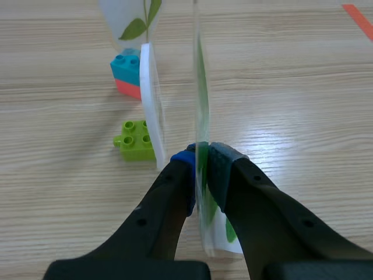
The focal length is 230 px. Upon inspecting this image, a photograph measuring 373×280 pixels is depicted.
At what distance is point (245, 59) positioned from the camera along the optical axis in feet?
0.941

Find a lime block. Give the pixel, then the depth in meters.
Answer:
(135, 140), 0.197 meters

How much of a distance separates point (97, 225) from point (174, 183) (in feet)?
0.398

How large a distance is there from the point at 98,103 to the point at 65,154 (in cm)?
6.6

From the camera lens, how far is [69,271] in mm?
47

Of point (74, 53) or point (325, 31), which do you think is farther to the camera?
point (325, 31)

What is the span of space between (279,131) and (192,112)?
0.296ft

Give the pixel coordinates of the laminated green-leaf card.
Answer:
(201,87)

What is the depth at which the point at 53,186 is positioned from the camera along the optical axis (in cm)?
19.6

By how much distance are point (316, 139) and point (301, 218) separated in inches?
7.27

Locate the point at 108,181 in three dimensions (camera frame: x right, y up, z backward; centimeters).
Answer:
(-7.0, -3.2, -19.9)

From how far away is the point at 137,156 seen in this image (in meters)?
0.202

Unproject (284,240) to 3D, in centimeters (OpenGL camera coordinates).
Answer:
(2.9, -2.9, -6.9)

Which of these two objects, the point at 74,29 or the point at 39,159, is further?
the point at 74,29

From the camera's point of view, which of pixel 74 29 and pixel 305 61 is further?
pixel 74 29

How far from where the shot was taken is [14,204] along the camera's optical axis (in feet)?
0.615

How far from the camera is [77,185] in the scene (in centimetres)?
19.7

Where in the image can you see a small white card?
[150,99]

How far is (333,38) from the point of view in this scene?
313 millimetres

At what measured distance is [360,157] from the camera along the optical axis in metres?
0.215
